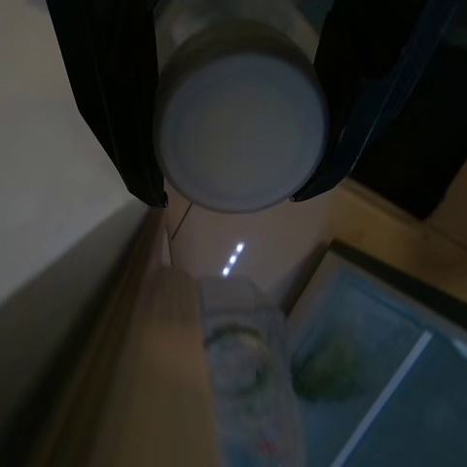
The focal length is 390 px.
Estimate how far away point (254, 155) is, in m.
0.078
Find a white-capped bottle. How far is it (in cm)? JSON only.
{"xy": [241, 131], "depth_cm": 7.4}
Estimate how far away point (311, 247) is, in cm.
79.5
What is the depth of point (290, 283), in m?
0.806
